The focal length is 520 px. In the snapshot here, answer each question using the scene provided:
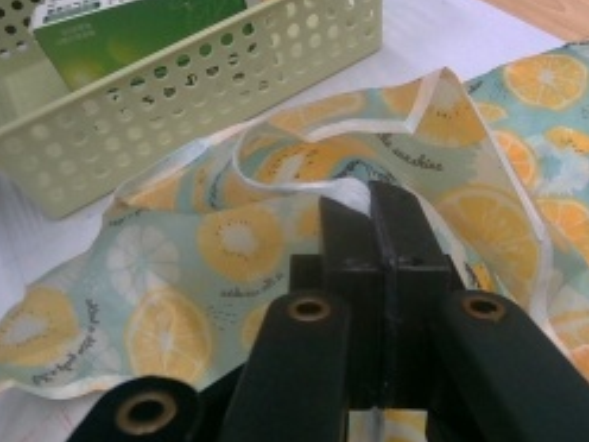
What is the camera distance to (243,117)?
1.196ft

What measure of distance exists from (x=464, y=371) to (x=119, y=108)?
28.4 cm

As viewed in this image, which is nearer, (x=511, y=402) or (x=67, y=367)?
(x=511, y=402)

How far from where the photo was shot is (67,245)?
33.1 cm

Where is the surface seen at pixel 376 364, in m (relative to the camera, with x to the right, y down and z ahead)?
(0.014, 0.023, 0.085)

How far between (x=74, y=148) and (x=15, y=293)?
3.70 inches

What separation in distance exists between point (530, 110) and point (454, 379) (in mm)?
286

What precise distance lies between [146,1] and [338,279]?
0.922 feet

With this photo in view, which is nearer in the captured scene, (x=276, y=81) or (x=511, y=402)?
(x=511, y=402)

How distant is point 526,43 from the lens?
369 mm

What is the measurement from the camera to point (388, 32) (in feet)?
1.319

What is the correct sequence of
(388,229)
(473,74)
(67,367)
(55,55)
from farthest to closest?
(473,74), (55,55), (67,367), (388,229)

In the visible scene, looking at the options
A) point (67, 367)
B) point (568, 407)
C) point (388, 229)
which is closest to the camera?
point (568, 407)

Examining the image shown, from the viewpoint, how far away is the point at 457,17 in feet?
1.310

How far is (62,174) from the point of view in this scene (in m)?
0.318

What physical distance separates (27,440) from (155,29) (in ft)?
0.781

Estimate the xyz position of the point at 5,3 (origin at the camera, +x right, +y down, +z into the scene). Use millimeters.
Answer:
(-234, -177, 419)

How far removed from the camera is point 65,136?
0.983 ft

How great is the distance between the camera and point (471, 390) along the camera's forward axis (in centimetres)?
6.2

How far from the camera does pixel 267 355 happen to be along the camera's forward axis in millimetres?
66

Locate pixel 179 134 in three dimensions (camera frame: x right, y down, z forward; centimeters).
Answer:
(-7.6, -5.8, 34.4)

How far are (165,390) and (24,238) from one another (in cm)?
32.1

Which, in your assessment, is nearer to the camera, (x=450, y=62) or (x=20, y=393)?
(x=20, y=393)
